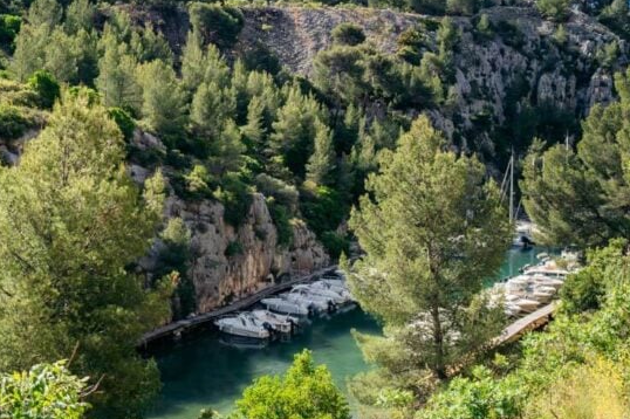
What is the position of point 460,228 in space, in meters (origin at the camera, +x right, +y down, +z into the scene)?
(3.73, 0.50, 16.48)

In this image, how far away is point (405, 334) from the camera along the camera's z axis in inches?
649

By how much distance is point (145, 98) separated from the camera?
41.0 m

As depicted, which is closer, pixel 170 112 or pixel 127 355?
pixel 127 355

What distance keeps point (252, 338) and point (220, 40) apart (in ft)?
165

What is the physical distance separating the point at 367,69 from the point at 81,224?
2374 inches

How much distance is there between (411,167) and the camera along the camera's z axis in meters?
16.6

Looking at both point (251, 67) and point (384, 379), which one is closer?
point (384, 379)

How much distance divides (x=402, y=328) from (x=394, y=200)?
338 cm

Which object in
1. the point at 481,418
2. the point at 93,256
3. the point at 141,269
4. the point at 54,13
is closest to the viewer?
the point at 481,418

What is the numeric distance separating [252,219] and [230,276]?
15.0 feet

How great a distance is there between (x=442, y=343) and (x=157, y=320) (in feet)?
25.2

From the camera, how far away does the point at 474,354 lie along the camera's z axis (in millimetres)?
16369

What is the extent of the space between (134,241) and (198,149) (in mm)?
31651

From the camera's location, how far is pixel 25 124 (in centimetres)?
3095

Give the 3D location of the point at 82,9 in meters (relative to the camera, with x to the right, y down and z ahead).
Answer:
(-22.39, -19.19, 57.23)

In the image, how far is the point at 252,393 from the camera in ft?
45.3

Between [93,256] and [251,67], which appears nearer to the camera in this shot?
[93,256]

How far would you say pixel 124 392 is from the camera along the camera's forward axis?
11.4m

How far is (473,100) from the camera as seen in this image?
82.1 m

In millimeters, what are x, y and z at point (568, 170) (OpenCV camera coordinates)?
(13189, -2081, 33902)

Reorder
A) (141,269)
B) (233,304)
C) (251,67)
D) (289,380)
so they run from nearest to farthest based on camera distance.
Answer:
(289,380), (141,269), (233,304), (251,67)

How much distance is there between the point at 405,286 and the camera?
644 inches
